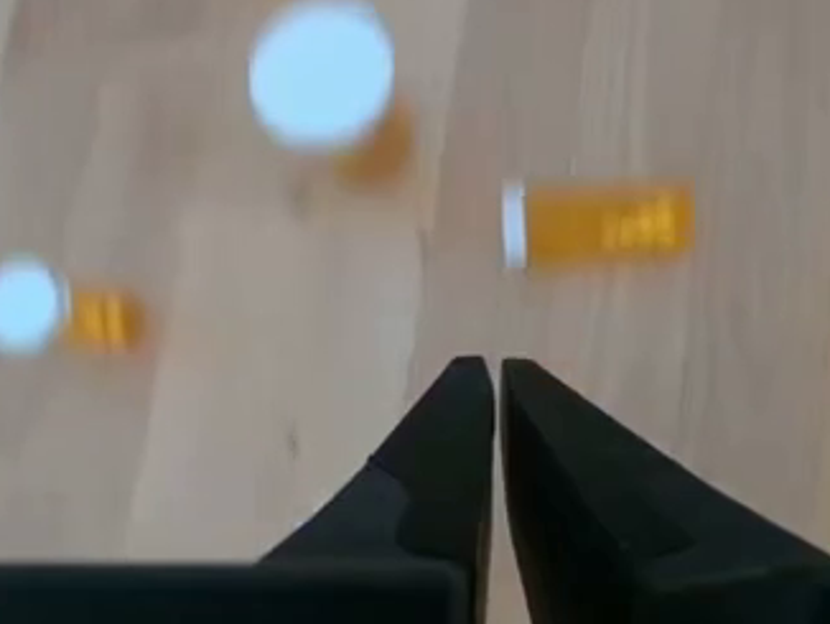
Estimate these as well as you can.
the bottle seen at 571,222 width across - 2.6 centimeters
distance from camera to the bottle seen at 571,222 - 28.7 centimeters
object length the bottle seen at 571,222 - 6.5 centimeters
